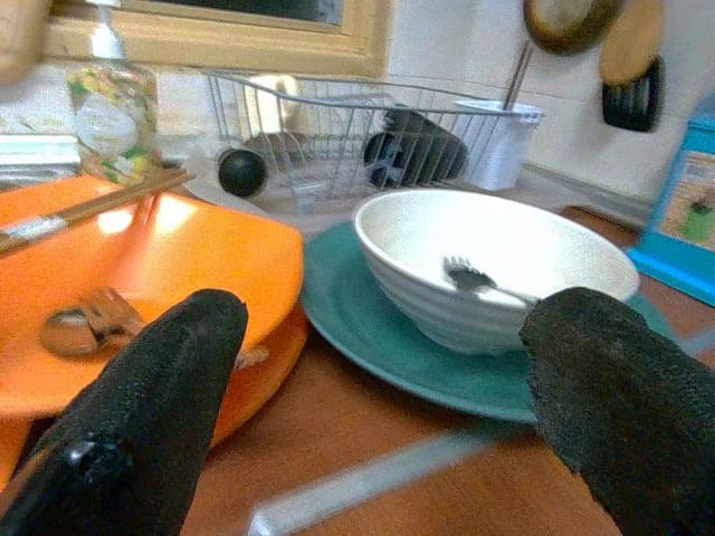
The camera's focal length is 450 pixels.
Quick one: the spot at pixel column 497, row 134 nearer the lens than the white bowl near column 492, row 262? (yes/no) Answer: No
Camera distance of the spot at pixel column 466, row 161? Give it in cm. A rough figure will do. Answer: That's 52 cm.
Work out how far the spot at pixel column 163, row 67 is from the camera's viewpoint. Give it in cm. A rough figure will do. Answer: Somewhere near 57 cm.
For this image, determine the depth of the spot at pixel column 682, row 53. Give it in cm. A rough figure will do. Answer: I'd say 49 cm.
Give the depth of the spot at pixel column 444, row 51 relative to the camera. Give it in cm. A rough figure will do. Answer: Looks like 75 cm.
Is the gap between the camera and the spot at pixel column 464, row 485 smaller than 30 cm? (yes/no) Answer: Yes
